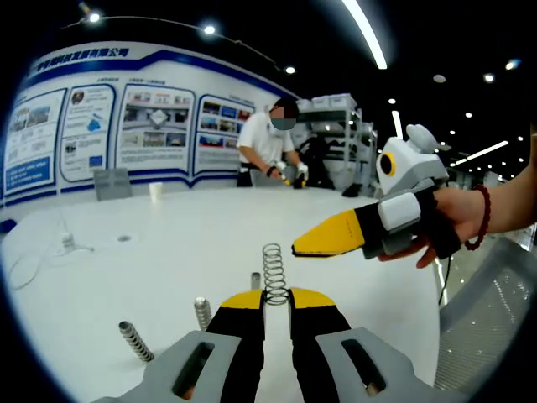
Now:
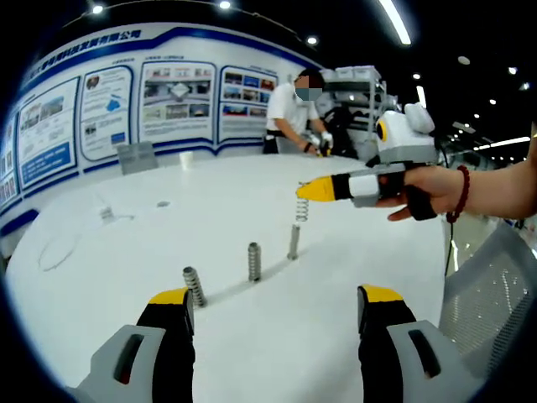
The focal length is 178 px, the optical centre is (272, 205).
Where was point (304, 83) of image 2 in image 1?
[279, 113]
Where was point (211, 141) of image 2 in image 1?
[186, 172]
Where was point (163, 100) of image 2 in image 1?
[141, 126]
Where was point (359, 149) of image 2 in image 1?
[335, 179]
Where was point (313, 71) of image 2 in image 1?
[289, 101]
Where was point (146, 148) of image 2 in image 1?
[121, 175]
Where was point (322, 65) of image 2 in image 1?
[299, 95]
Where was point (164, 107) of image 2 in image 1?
[142, 134]
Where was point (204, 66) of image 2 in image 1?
[183, 94]
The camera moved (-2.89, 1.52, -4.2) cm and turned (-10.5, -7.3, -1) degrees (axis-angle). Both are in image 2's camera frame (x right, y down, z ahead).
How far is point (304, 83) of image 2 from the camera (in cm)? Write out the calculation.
In image 1: (279, 113)
Lens distortion: too large to triangulate
Depth by eye ~ 120.1 cm
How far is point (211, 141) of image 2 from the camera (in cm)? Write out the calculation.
In image 1: (186, 172)
Lens distortion: too large to triangulate
Depth by eye ~ 210.8 cm
